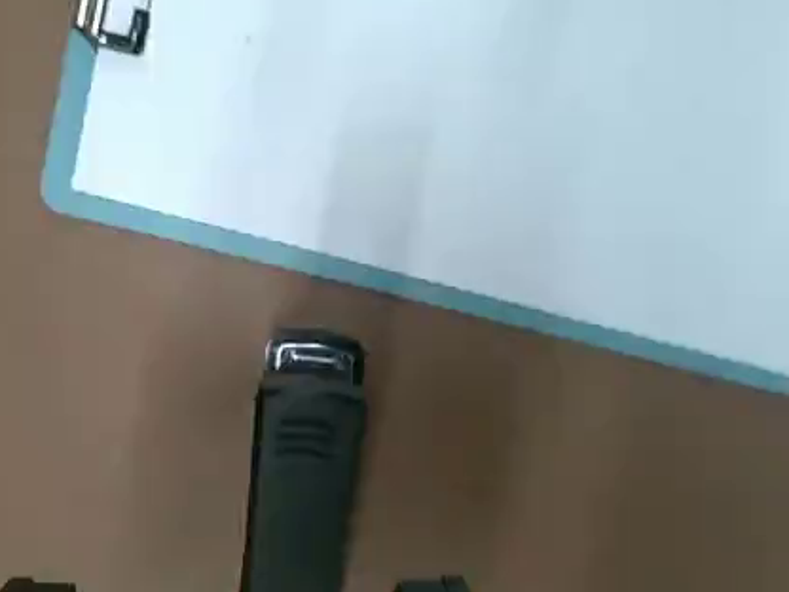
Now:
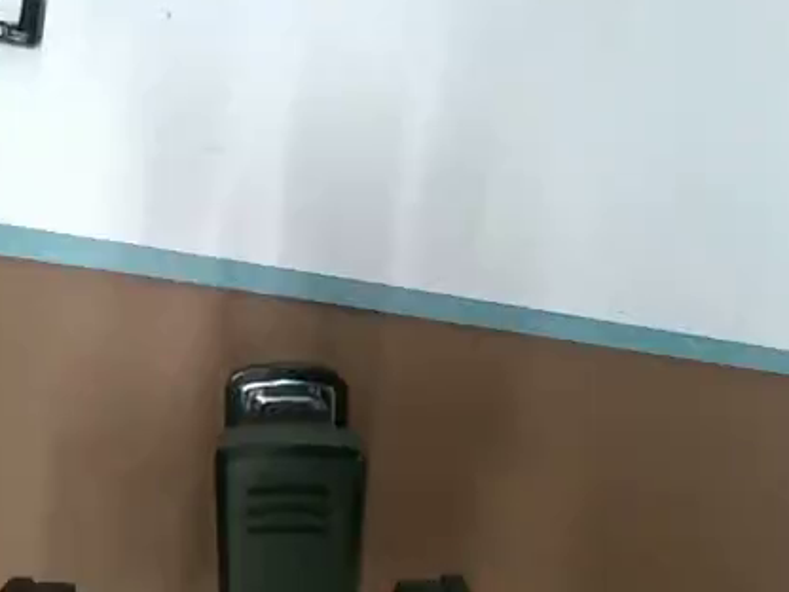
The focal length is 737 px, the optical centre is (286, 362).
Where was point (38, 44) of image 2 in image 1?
[142, 53]
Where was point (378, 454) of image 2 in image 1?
[385, 412]
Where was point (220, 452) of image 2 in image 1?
[260, 391]
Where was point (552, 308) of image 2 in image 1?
[542, 307]
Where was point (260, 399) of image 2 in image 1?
[293, 356]
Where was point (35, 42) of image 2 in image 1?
[139, 51]
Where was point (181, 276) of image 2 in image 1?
[239, 252]
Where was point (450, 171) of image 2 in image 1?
[468, 186]
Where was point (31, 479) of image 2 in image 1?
[104, 404]
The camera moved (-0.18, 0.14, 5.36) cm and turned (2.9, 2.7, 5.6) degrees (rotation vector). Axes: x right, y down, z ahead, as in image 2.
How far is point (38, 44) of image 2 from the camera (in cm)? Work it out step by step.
In image 1: (142, 53)
Lens distortion: small
With the camera's turn undone = (142, 53) rotated by (-2.9, -2.7, -5.6) degrees = (81, 110)
Disparity in y = 110 - 44 = 66 px
Pixels from centre = 110 - 362 = -252 px
Depth = (focal length * move down - pixels from centre * move ahead) / disparity = (737 * 0.14 - (-252) * 5.36) / 66 = (103.18 - (-1350.72)) / 66 = 1453.9 / 66 = 22.0 cm
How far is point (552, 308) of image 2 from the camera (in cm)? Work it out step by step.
In image 1: (542, 307)
Lens distortion: small
With the camera's turn undone = (542, 307) rotated by (-2.9, -2.7, -5.6) degrees = (498, 322)
Disparity in x = 498 - 552 = -54 px
Pixels from centre = 498 - 286 = 212 px
Depth = (focal length * move right - pixels from centre * move ahead) / disparity = (737 * (-0.18) - 212 * 5.36) / (-54) = (-132.66 - 1136.32) / (-54) = -1268.98 / (-54) = 23.5 cm
